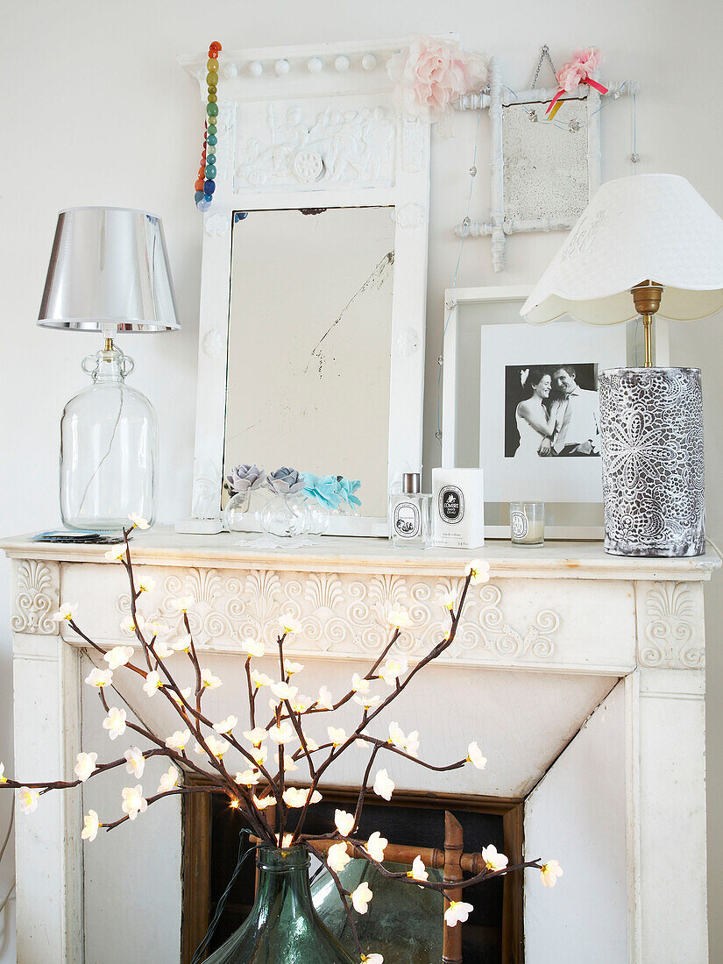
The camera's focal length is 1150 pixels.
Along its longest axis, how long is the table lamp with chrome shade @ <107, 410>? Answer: 0.53 m
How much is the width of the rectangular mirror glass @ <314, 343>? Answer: 0.27 m
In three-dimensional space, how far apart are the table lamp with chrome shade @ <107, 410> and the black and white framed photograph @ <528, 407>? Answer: 0.69 m
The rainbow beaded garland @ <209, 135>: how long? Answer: 0.29 m
